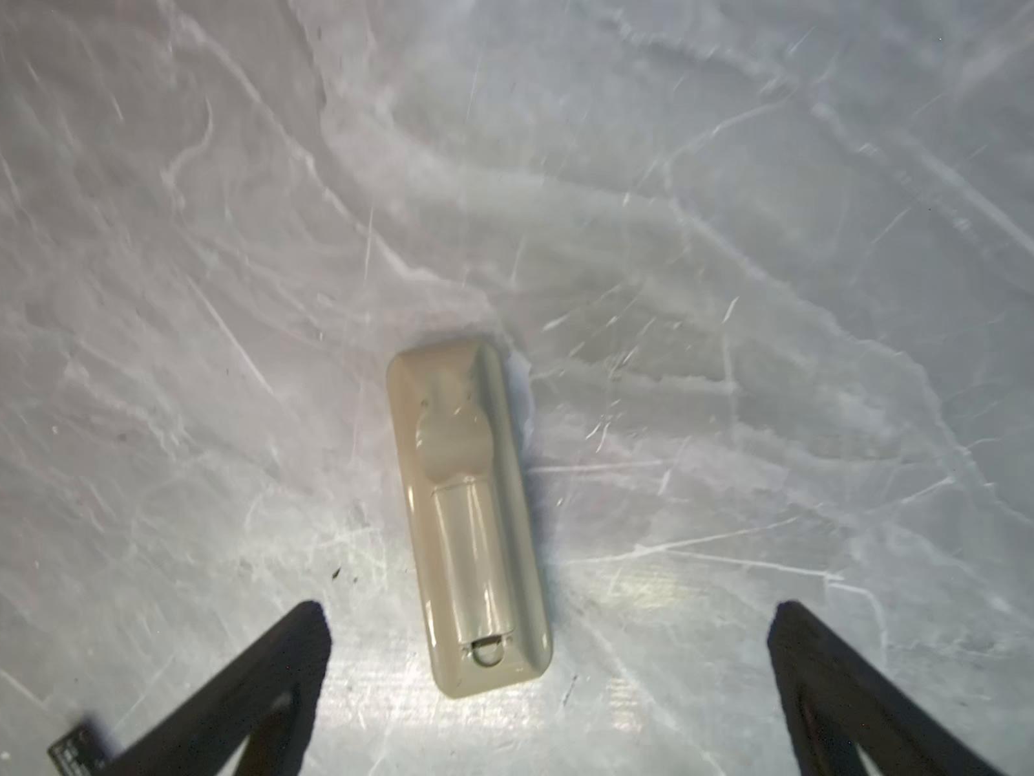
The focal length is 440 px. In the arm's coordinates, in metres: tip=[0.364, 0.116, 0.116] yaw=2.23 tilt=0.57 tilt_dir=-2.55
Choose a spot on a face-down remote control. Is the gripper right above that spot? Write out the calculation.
Face-down remote control: pixel (467, 511)
Going straight down, the gripper lands at: (539, 520)
Gap right in the picture ≈ -0.029 m
Gap up in the picture ≈ 0.008 m
Picture right, in the arm's axes = (cos(yaw), sin(yaw)) = (cos(2.23), sin(2.23)) = (-0.612, 0.790)
Picture up, in the arm's axes = (-sin(yaw), cos(yaw)) = (-0.790, -0.612)
Move = gap right × picture right + gap up × picture up = -0.029 × (-0.612, 0.790) + 0.008 × (-0.790, -0.612) = (0.011, -0.028) m
New position = tip + move = (0.364, 0.116) + (0.011, -0.028) = (0.375, 0.088) m
Length of the move = √(0.011² + (-0.028)²) = 0.030 m
Lined up (within 0.02 m)? 0.030 ≥ 0.02, so no
